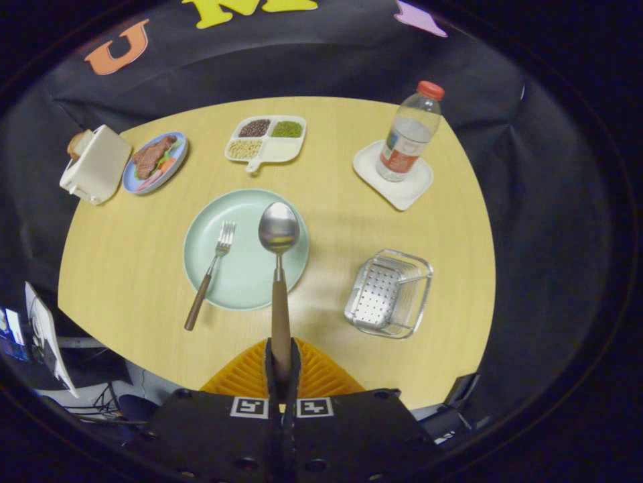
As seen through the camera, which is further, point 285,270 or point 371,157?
point 371,157

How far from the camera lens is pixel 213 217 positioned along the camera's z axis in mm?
329

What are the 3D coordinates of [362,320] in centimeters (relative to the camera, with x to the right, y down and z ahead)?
(6.1, 12.6, 28.4)

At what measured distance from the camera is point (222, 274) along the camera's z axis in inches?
12.03

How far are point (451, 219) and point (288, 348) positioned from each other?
1.218 ft

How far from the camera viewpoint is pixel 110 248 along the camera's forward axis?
307 millimetres

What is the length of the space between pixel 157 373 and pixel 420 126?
0.635 metres

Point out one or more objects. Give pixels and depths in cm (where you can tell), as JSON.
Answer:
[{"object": "worktop", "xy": [337, 221], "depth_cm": 34.2}, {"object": "spoon", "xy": [278, 268]}, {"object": "green plate", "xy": [230, 282], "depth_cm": 30.3}, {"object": "bottle", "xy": [408, 132], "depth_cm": 24.4}]

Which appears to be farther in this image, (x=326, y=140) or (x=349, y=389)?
(x=326, y=140)

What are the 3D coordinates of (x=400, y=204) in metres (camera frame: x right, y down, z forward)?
(0.135, -0.070, 0.345)

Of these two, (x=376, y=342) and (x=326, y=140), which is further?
(x=326, y=140)

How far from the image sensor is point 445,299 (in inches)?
11.72

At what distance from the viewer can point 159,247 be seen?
0.316 meters

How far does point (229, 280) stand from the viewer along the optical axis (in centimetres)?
30.3

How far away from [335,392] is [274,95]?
78.8 centimetres

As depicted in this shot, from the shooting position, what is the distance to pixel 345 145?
0.404 metres

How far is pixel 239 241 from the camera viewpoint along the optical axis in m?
0.324

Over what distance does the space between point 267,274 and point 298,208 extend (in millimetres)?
132
